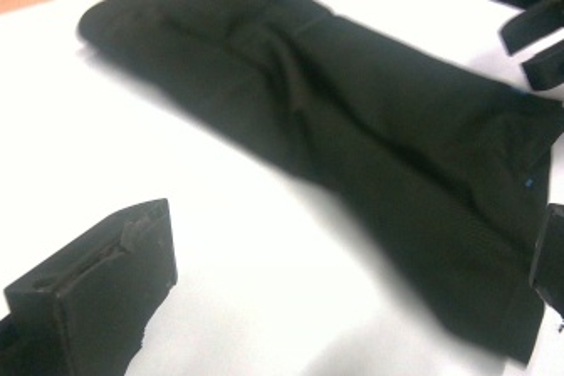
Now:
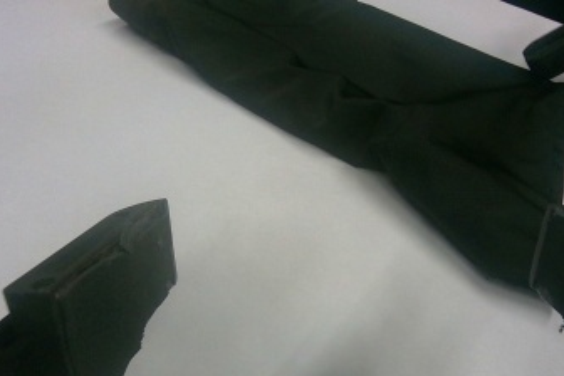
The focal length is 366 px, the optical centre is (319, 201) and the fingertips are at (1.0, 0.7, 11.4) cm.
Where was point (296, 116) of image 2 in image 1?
[271, 142]
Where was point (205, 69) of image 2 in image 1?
[181, 95]
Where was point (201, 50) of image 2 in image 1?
[175, 76]
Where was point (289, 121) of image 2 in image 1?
[265, 147]
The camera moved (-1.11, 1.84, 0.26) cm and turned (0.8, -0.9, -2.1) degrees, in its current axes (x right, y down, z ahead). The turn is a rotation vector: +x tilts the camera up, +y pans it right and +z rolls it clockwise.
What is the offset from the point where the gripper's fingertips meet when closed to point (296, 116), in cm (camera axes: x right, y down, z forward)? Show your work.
Match in image 1: (271, 142)
Lens distortion: small
Without the rotation = (271, 142) rotated by (-0.8, 0.9, 2.1) degrees = (279, 146)
Parallax in y = 146 - 116 = 30 px
Pixels from centre = 146 - 201 = -55 px
Depth = (focal length * move down - pixels from centre * move ahead) / parallax = (366 * 1.84 - (-55) * 0.26) / 30 = (673.44 - (-14.3)) / 30 = 687.74 / 30 = 22.9 cm
Right of the camera = (x - centre x) * depth / focal length = (296 - 319) * 22.9 / 366 = -1.4 cm
Down from the camera = (y - centre y) * depth / focal length = (116 - 201) * 22.9 / 366 = -5.3 cm
From the fingertips = (right, down, depth) - fingertips = (-1.4, -5.3, 22.9) - (1.0, 0.7, 11.4) = (-2.4, -6.0, 11.5) cm
Would closing now pinch that exact spot? no
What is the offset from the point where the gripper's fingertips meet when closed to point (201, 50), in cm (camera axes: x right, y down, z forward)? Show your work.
Match in image 1: (175, 76)
Lens distortion: small
Without the rotation = (175, 76) rotated by (-0.8, 0.9, 2.1) degrees = (187, 77)
Parallax in y = 77 - 50 = 27 px
Pixels from centre = 77 - 201 = -124 px
Depth = (focal length * move down - pixels from centre * move ahead) / parallax = (366 * 1.84 - (-124) * 0.26) / 27 = (673.44 - (-32.24)) / 27 = 705.68 / 27 = 26.1 cm
Right of the camera = (x - centre x) * depth / focal length = (201 - 319) * 26.1 / 366 = -8.4 cm
Down from the camera = (y - centre y) * depth / focal length = (50 - 201) * 26.1 / 366 = -10.8 cm
From the fingertips = (right, down, depth) - fingertips = (-8.4, -10.8, 26.1) - (1.0, 0.7, 11.4) = (-9.4, -11.5, 14.7) cm
Would closing now pinch that exact spot? no
